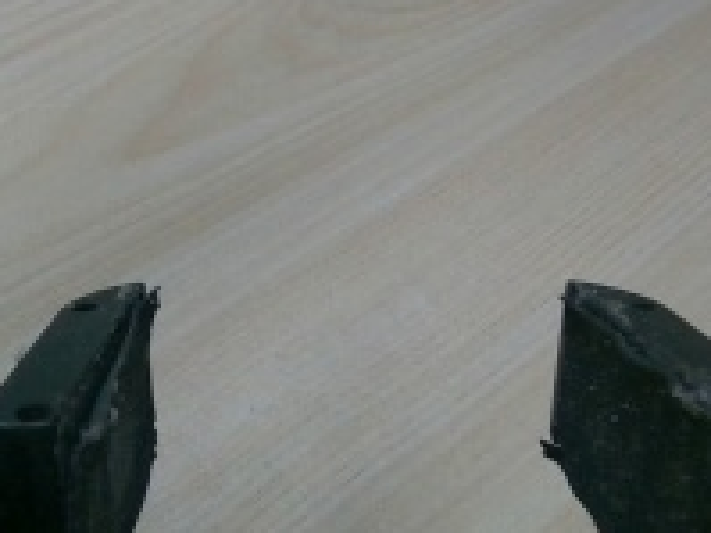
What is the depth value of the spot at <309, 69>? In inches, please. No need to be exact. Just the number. 9
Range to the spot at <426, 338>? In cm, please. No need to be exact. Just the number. 19
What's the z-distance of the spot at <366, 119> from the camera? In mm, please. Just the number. 221
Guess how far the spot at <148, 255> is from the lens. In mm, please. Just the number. 186
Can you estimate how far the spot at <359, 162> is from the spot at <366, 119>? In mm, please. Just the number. 16
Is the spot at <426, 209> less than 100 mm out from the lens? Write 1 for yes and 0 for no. 0
